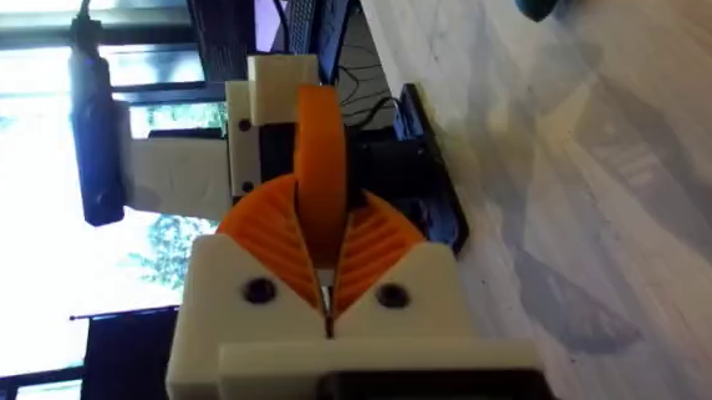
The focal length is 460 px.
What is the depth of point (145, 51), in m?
3.248
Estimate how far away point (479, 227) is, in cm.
38.4
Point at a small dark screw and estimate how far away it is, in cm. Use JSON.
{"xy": [259, 293], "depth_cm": 14.3}
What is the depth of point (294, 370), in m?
0.107
